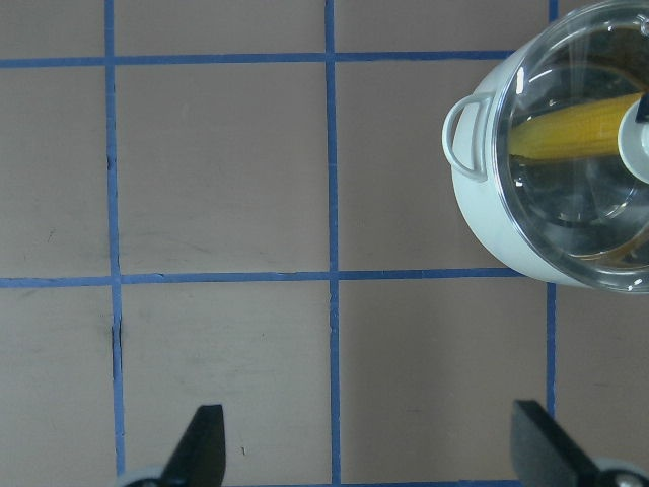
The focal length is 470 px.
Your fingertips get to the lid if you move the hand 8.2 inches right, 5.1 inches up and 11.0 inches forward.
